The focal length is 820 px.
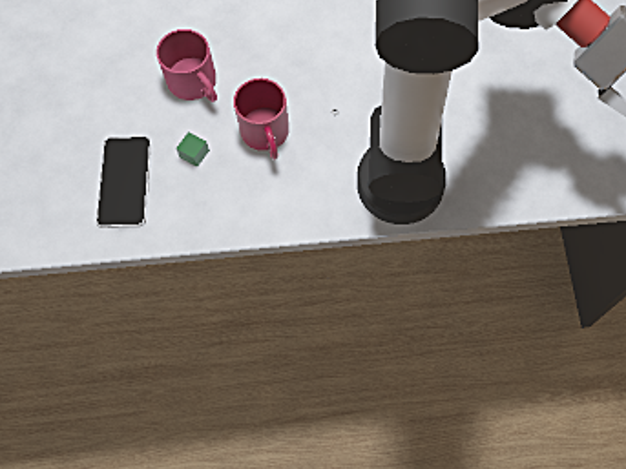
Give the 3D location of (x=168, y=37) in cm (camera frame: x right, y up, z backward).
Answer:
(-21.3, 29.4, -123.4)

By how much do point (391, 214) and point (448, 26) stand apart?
18.36 inches

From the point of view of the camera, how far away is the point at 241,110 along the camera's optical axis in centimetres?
123.6

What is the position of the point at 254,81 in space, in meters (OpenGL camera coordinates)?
(-0.084, 0.223, -1.192)

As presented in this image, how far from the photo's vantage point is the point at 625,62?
0.943 meters

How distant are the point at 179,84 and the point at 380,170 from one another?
36.0 cm

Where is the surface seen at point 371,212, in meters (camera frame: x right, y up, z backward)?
(0.086, 0.033, -1.201)

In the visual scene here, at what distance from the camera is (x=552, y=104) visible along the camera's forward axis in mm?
1263

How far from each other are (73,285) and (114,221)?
82.4 centimetres

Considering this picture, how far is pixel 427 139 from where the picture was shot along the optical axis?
1.009 metres

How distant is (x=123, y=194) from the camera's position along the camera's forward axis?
1.223m

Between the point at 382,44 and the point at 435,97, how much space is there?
153 millimetres

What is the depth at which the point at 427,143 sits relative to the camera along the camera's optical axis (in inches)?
40.16

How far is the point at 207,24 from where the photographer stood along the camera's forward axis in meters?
1.329

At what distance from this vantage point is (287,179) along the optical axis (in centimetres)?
123.3

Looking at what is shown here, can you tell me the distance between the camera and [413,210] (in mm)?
1172
